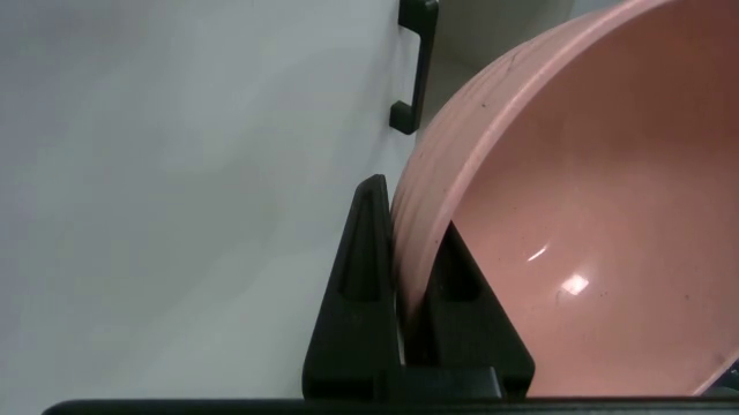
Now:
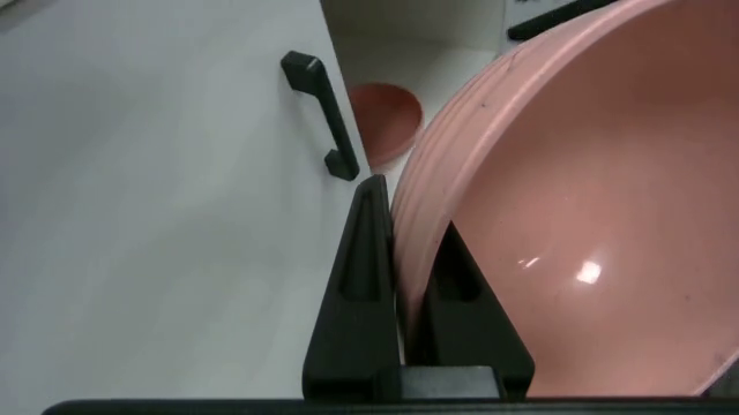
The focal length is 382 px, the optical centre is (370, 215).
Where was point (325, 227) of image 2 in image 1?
[365, 176]
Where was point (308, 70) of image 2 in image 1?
[425, 7]
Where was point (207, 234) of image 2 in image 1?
[287, 123]
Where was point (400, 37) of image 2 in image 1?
[449, 51]
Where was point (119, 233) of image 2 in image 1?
[231, 77]
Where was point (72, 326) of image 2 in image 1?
[160, 148]
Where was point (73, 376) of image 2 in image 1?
[139, 200]
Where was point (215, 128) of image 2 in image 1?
[334, 23]
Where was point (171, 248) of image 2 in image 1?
[258, 119]
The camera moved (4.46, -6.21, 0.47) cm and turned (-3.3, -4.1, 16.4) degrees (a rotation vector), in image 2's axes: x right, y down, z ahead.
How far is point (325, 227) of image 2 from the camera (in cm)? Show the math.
In image 1: (365, 176)
Lens distortion: small
Corrected for the turn = (365, 176) rotated by (3.3, 4.1, -16.4) degrees = (378, 153)
Shift in y = 153 - 227 = -74 px
Pixels from centre = 153 - 215 = -62 px
Depth = (focal length * move down - pixels from centre * move ahead) / shift = (382 * (-6.21) - (-62) * 0.47) / (-74) = (-2372.22 - (-29.14)) / (-74) = -2343.08 / (-74) = 31.7 cm
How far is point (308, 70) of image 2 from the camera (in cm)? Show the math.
In image 1: (425, 7)
Lens distortion: small
Corrected for the turn = (425, 7) rotated by (3.3, 4.1, -16.4) degrees = (388, -35)
Shift in y = -35 - 70 = -105 px
Pixels from centre = -35 - 215 = -250 px
Depth = (focal length * move down - pixels from centre * move ahead) / shift = (382 * (-6.21) - (-250) * 0.47) / (-105) = (-2372.22 - (-117.5)) / (-105) = -2254.72 / (-105) = 21.5 cm
